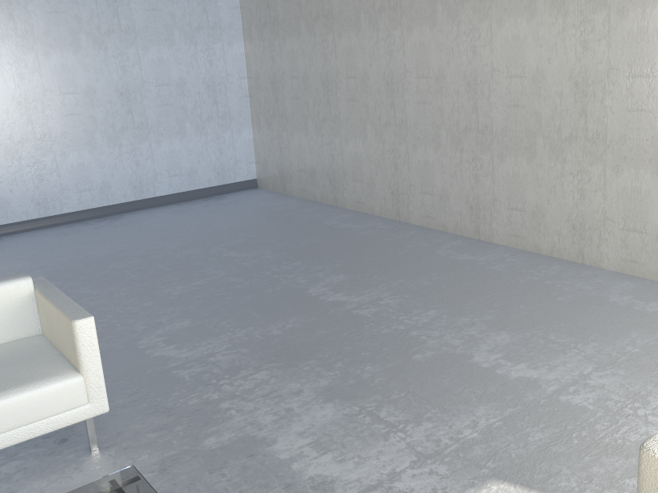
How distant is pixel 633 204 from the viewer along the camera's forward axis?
460cm

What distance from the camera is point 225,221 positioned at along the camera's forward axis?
712 centimetres

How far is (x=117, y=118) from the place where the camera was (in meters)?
7.61

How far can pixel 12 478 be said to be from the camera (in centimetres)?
297

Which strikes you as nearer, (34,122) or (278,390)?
(278,390)

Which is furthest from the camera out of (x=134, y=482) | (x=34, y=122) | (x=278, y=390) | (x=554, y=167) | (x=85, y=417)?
(x=34, y=122)

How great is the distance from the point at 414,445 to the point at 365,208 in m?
4.25

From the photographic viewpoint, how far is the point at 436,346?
3.86m

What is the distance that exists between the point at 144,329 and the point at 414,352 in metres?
1.70

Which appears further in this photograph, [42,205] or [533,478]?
[42,205]

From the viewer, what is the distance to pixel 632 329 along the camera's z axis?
388 centimetres

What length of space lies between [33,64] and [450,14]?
4.11 meters

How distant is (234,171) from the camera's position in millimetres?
8514

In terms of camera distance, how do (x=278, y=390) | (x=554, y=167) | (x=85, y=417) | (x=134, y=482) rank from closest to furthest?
(x=134, y=482) < (x=85, y=417) < (x=278, y=390) < (x=554, y=167)

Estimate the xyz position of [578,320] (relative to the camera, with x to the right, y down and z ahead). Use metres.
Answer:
(1.44, 0.42, 4.06)

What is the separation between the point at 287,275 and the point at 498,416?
247 centimetres

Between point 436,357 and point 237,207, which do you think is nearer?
point 436,357

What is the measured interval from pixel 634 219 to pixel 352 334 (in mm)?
2057

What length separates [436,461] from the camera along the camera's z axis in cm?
282

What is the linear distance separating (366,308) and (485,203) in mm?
1719

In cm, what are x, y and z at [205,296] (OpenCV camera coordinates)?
(-85, 34, 497)

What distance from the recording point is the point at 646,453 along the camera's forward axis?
1758 millimetres

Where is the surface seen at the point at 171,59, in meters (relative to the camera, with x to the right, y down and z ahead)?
(-1.71, -2.04, 7.83)
